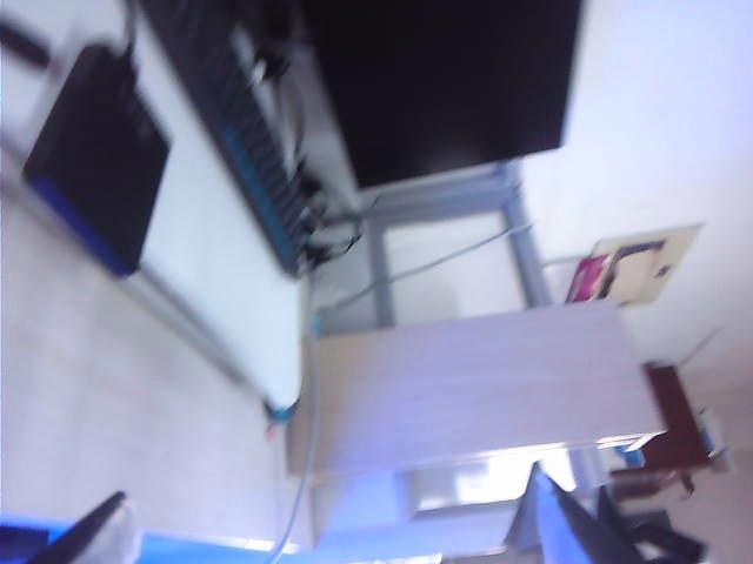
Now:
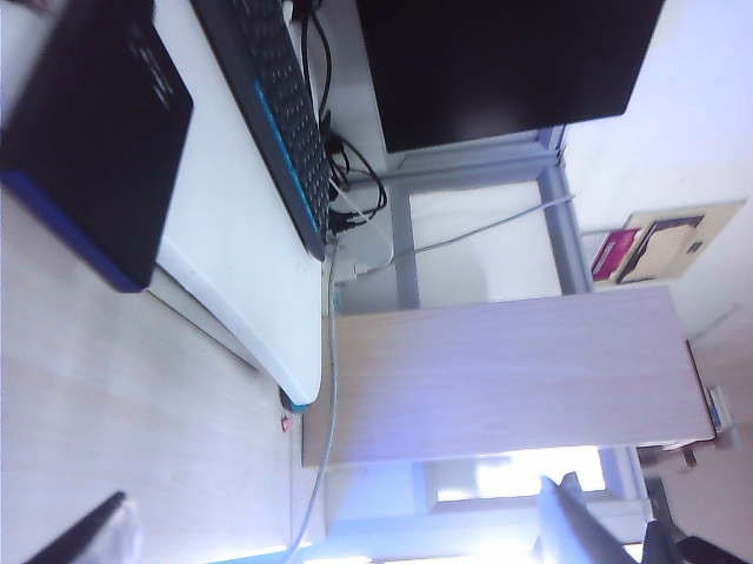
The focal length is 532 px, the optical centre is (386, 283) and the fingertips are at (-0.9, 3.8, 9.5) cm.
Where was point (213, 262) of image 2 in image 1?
[192, 267]
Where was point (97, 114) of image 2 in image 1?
[95, 146]
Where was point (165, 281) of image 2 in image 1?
[152, 284]
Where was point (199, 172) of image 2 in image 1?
[178, 198]
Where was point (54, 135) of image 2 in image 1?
[67, 156]
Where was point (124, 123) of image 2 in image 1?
[115, 154]
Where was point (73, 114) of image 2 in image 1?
[79, 144]
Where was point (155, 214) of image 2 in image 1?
[142, 219]
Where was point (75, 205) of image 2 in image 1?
[83, 203]
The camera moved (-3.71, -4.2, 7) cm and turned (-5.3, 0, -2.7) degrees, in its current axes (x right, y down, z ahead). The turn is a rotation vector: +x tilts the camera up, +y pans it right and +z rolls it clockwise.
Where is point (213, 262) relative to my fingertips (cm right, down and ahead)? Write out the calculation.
Match in image 1: (192, 267)
Lens distortion: small
Corrected for the turn = (192, 267) rotated by (5.3, 0, 2.7) degrees = (193, 208)
Parallax in y = 208 − 262 = -54 px
Pixels from centre = 208 − 283 = -75 px
Depth = (focal length × move down − pixels from centre × move ahead) ÷ parallax = (532 × (-4.2) − (-75) × 7) ÷ (-54) = (-2234.4 − (-525)) ÷ (-54) = -1709.4 ÷ (-54) = 31.7 cm
Right of the camera = (x − centre x) × depth ÷ focal length = (213 − 386) × 31.7 ÷ 532 = -10.3 cm
Down from the camera = (y − centre y) × depth ÷ focal length = (262 − 283) × 31.7 ÷ 532 = -1.3 cm
Offset = (right, down, depth) − fingertips = (-10.3, -1.3, 31.7) − (-0.9, 3.8, 9.5) = (-9.4, -5.1, 22.2) cm
Between the fingers? no
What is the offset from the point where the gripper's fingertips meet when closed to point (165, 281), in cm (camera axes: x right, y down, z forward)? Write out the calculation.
Match in image 1: (152, 284)
Lens distortion: small
Corrected for the turn = (152, 284) rotated by (5.3, 0, 2.7) degrees = (152, 224)
Parallax in y = 224 − 281 = -57 px
Pixels from centre = 224 − 283 = -59 px
Depth = (focal length × move down − pixels from centre × move ahead) ÷ parallax = (532 × (-4.2) − (-59) × 7) ÷ (-57) = (-2234.4 − (-413)) ÷ (-57) = -1821.4 ÷ (-57) = 32.0 cm
Right of the camera = (x − centre x) × depth ÷ focal length = (165 − 386) × 32.0 ÷ 532 = -13.3 cm
Down from the camera = (y − centre y) × depth ÷ focal length = (281 − 283) × 32.0 ÷ 532 = -0.1 cm
Offset = (right, down, depth) − fingertips = (-13.3, -0.1, 32.0) − (-0.9, 3.8, 9.5) = (-12.4, -3.9, 22.5) cm
Between the fingers? no
